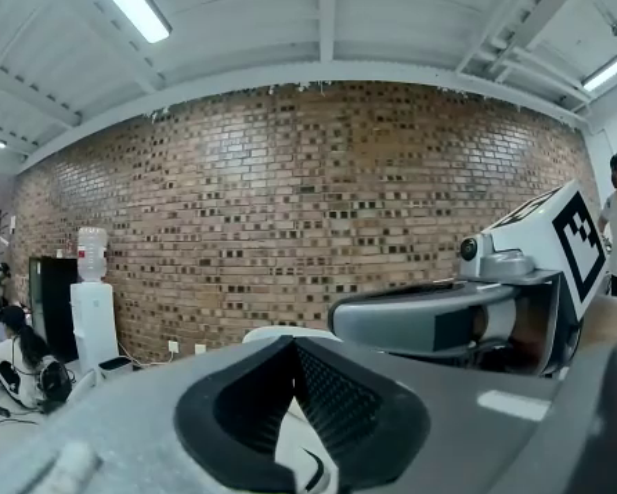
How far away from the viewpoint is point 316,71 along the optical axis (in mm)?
1371

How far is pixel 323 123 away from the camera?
135.5cm

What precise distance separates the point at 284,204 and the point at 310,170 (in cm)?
28.8

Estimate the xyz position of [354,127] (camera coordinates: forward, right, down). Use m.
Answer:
(1.349, 0.343, -0.842)

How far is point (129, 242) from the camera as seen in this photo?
136.3 centimetres

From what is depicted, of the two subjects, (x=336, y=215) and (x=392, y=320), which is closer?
(x=392, y=320)

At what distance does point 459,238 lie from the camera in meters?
1.321

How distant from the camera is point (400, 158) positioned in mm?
1340

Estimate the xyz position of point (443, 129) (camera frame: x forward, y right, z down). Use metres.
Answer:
(1.339, 1.058, -0.886)

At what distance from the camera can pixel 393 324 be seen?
0.098 m

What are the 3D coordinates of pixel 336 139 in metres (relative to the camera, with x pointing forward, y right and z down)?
(1.350, 0.208, -0.751)

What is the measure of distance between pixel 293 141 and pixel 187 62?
1411mm

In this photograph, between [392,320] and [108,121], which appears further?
[108,121]

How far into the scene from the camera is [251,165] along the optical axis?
1357 millimetres

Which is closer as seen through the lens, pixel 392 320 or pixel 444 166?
pixel 392 320

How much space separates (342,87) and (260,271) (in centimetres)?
151.0

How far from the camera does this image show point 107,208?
1375 mm

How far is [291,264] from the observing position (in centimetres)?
134.0

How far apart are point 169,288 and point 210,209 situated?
2.218 ft

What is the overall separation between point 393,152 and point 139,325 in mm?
2375

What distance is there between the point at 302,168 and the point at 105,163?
6.294 feet
